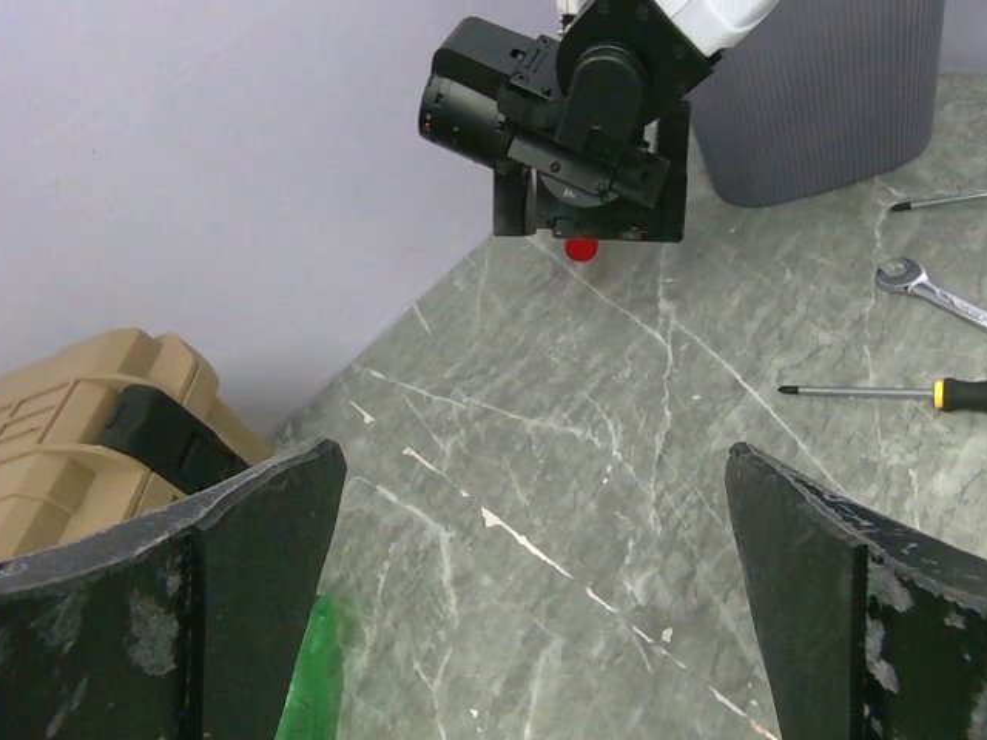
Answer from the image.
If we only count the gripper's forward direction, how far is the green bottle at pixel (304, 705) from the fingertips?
0.7 inches
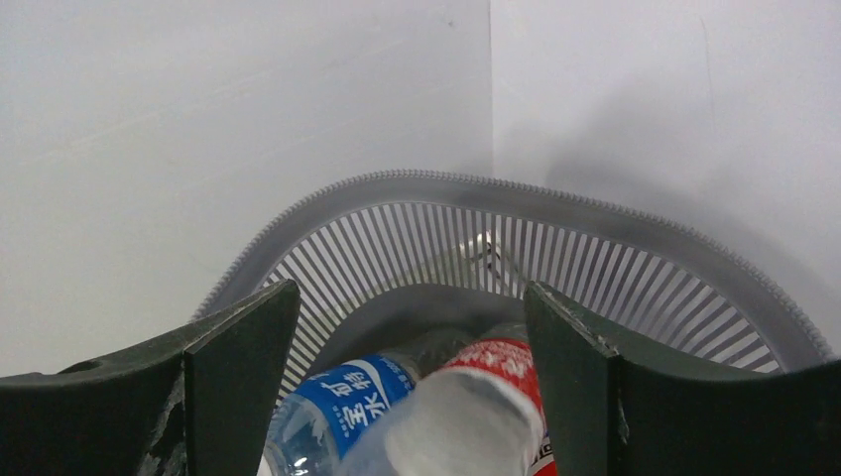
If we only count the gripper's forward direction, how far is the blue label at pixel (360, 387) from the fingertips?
0.3 inches
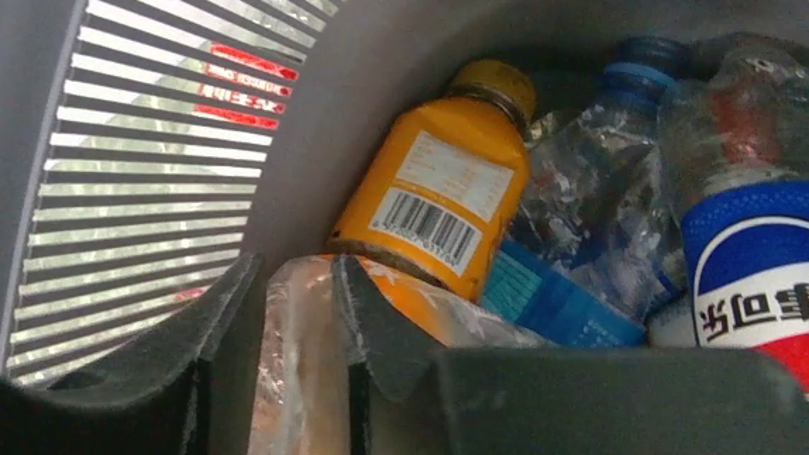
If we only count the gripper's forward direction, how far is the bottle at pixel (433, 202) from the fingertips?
2.2 inches
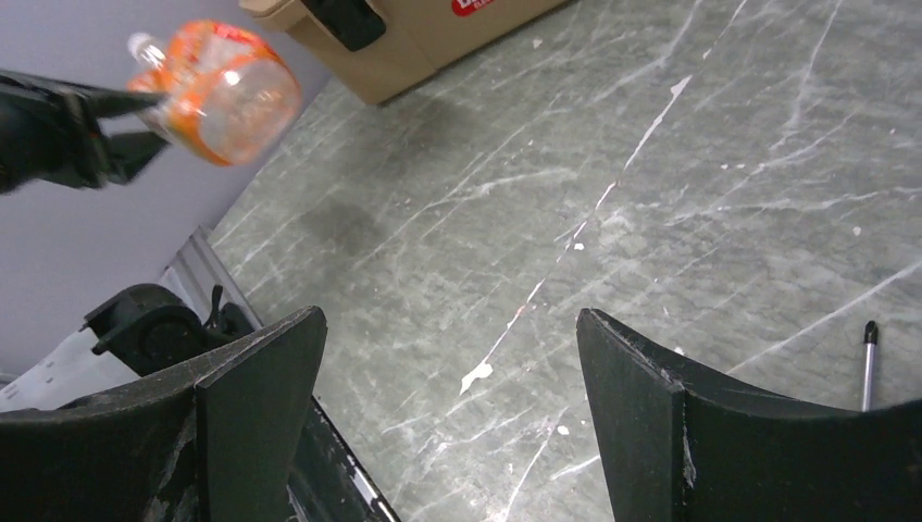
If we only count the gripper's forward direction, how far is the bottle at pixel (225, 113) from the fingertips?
9.8 inches
